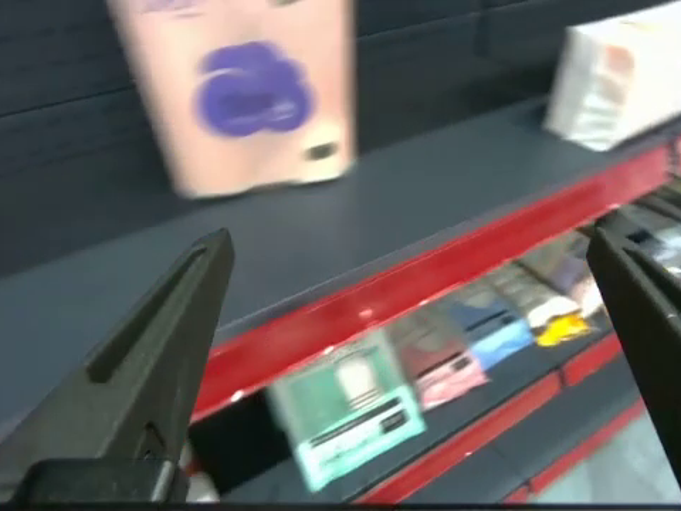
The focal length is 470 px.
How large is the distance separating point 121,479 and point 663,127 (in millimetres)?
550

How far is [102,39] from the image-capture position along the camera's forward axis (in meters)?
0.477

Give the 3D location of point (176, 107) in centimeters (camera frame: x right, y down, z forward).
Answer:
(-12.8, -11.7, 37.9)

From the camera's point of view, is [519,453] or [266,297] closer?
[266,297]

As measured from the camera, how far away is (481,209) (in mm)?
377

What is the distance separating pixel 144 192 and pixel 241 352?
0.722ft

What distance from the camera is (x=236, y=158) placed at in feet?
1.344

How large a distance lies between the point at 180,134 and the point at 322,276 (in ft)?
0.566

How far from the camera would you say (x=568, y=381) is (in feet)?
2.473

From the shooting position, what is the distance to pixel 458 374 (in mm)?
713

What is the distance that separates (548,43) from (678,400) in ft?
2.444

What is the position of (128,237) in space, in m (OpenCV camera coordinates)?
(-0.179, -0.015, 0.411)

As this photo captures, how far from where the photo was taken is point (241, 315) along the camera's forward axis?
32.6cm

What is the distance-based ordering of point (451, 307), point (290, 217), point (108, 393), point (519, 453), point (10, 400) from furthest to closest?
1. point (519, 453)
2. point (451, 307)
3. point (290, 217)
4. point (10, 400)
5. point (108, 393)

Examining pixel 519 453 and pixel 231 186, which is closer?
pixel 231 186

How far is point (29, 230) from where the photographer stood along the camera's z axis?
0.436m

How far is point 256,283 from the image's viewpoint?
13.76 inches

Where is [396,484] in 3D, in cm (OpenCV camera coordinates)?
(8.1, 32.9, 65.6)

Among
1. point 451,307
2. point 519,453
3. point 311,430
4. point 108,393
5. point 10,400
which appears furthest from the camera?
point 519,453

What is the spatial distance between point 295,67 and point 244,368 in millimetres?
231

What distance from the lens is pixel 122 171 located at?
493 millimetres

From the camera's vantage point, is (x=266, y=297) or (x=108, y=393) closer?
(x=108, y=393)

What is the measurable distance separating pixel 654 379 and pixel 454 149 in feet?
1.282
